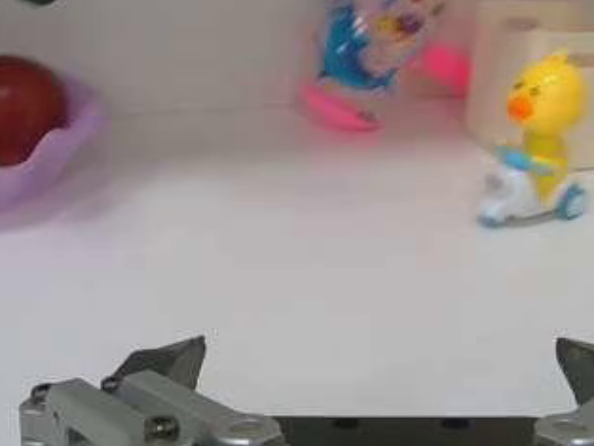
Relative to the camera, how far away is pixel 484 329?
0.407m

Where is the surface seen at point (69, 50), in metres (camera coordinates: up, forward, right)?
(0.148, 0.639, -0.194)

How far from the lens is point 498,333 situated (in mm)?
404

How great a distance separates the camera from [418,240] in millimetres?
492

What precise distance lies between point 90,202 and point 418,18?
0.998ft

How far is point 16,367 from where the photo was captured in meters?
0.371

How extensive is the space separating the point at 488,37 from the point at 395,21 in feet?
0.273

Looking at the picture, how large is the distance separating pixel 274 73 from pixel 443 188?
21.9 cm

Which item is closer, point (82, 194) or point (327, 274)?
point (327, 274)

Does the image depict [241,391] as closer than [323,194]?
Yes

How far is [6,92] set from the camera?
528mm

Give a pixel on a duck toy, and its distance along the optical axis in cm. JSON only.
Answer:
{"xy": [536, 167], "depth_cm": 49.4}

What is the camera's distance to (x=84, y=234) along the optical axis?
1.593 ft

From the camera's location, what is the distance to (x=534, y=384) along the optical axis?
1.208 ft

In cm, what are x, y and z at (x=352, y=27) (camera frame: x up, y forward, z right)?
(16.5, 61.6, 4.7)

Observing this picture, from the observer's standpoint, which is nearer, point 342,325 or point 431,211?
point 342,325

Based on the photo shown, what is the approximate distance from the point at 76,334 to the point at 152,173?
0.197 meters

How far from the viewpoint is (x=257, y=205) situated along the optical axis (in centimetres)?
53.0
